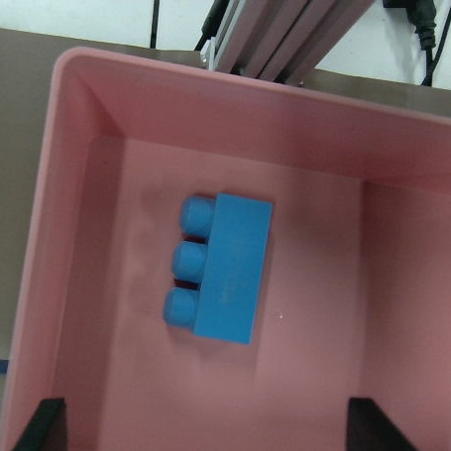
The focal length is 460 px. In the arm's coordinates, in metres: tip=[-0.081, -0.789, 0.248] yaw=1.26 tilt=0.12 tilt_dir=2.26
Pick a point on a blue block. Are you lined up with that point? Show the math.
Blue block: at (225, 267)
Going straight down, the gripper lands at: (177, 317)
Offset right in the picture ≈ 0.035 m
Offset up in the picture ≈ 0.036 m
Picture right, in the arm's axes = (cos(yaw), sin(yaw)) = (cos(1.26), sin(1.26)) = (0.306, 0.952)
Picture up, in the arm's axes = (-sin(yaw), cos(yaw)) = (-0.952, 0.306)
Move = offset right * picture right + offset up * picture up = 0.035 * (0.306, 0.952) + 0.036 * (-0.952, 0.306) = (-0.024, 0.044) m
Goal = tip + move = (-0.081, -0.789) + (-0.024, 0.044) = (-0.105, -0.745) m
Length of the move = sqrt((-0.024)^2 + 0.044^2) = 0.050 m
Lined up (within 0.02 m)? 0.050 >= 0.02, so no
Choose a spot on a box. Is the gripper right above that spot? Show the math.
Box: at (373, 307)
Going straight down, the gripper lands at: (177, 317)
Offset right in the picture ≈ 0.165 m
Offset up in the picture ≈ -0.004 m
Picture right, in the arm's axes = (cos(yaw), sin(yaw)) = (cos(1.26), sin(1.26)) = (0.306, 0.952)
Picture up, in the arm's axes = (-sin(yaw), cos(yaw)) = (-0.952, 0.306)
Move = offset right * picture right + offset up * picture up = 0.165 * (0.306, 0.952) + (-0.004) * (-0.952, 0.306) = (0.054, 0.156) m
Goal = tip + move = (-0.081, -0.789) + (0.054, 0.156) = (-0.027, -0.633) m
Length of the move = sqrt(0.054^2 + 0.156^2) = 0.165 m
Lined up (within 0.02 m)? 0.165 >= 0.02, so no
